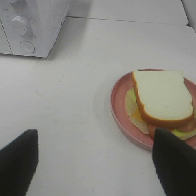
(1) Relative to my gripper, is the sandwich at (163, 98) on the left or the right?
A. right
B. left
Solution: A
(2) How far forward is the sandwich at (163, 98), measured from the fingertips along where the gripper points?
A. 14.4 centimeters
B. 26.1 centimeters
C. 4.4 centimeters
D. 8.0 centimeters
Solution: B
